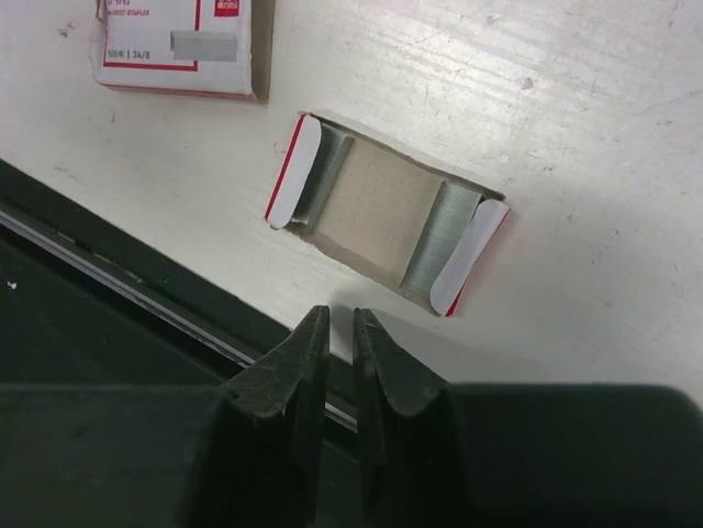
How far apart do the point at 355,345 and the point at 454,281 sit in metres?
0.037

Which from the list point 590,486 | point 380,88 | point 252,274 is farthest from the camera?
point 252,274

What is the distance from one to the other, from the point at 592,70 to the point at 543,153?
24 mm

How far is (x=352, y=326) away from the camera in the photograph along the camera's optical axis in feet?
0.503

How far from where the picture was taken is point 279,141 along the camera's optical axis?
0.149 metres

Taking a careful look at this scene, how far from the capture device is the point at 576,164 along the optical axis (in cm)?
12.1

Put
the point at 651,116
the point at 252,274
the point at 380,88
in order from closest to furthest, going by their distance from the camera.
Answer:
the point at 651,116
the point at 380,88
the point at 252,274

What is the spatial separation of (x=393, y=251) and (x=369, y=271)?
0.011 m

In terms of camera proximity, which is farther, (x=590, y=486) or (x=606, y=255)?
(x=606, y=255)

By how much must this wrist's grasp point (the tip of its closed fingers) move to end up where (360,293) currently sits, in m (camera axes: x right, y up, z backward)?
(0.007, 0.008, -0.001)

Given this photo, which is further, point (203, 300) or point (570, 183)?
point (203, 300)

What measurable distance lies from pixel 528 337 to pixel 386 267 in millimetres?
50

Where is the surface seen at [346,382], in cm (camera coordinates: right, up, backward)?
(-0.1, -4.5, -16.1)

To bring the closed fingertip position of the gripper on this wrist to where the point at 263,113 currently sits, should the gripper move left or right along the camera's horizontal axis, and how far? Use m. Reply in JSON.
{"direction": "left", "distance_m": 0.027}

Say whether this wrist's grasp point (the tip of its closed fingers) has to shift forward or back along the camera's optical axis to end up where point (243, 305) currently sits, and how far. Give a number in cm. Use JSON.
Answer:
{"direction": "forward", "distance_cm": 2.1}

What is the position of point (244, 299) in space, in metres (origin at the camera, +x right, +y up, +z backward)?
(-0.040, -0.014, -0.167)

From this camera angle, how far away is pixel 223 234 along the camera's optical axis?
0.164 m

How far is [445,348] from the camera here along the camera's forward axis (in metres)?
0.144

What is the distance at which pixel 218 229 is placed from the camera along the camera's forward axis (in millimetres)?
164

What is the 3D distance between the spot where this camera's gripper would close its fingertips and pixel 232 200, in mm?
59

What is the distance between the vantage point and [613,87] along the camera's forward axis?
114 mm

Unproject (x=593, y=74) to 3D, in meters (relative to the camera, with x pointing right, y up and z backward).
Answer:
(0.066, 0.051, -0.115)

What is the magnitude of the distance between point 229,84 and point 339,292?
78 mm

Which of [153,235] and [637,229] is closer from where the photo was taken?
[637,229]

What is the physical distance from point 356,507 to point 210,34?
18.0 centimetres

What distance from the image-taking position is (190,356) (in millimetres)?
183

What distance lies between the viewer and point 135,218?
0.176 meters
